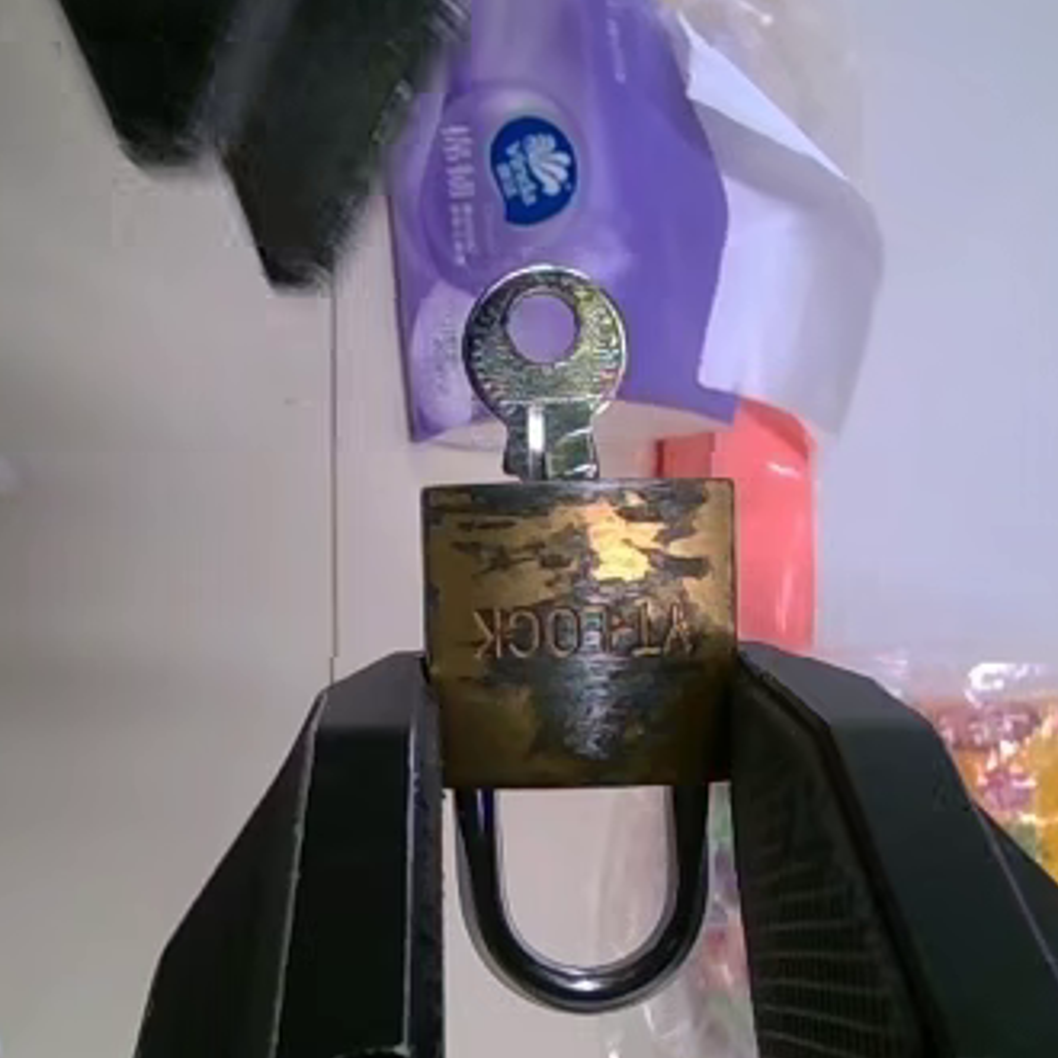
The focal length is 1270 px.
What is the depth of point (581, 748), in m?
0.095
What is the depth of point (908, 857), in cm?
6.7
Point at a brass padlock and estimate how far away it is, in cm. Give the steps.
Location: (578, 591)
Edges: (580, 277), (580, 1008)
Apparent size = 1008 − 277 = 731 px
Actual size ≈ 6.0 cm
Depth = focal length × actual size ÷ apparent size = 1270 × 6.0 ÷ 731 = 10.4 cm
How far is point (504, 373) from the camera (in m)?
0.102
